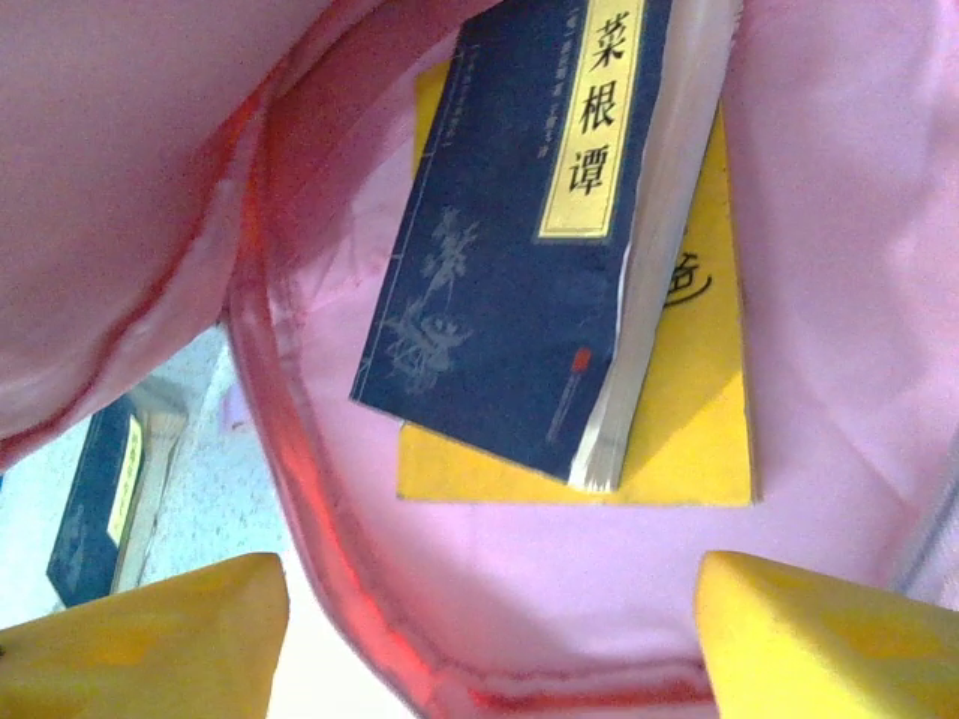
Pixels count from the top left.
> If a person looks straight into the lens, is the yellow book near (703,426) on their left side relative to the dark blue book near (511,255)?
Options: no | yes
yes
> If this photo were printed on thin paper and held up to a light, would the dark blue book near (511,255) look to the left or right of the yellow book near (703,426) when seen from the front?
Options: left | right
left
